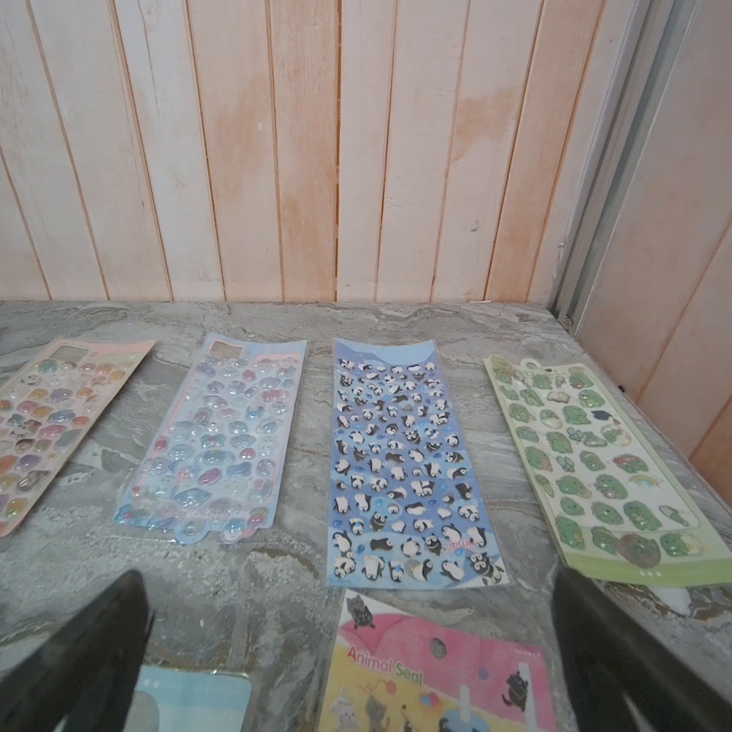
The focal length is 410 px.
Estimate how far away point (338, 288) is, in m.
0.500
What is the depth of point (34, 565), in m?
0.222
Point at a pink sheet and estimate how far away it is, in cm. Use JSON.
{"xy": [438, 671], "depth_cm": 18.5}
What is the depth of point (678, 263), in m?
0.368
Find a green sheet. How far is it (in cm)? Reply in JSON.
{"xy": [609, 468], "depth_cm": 27.9}
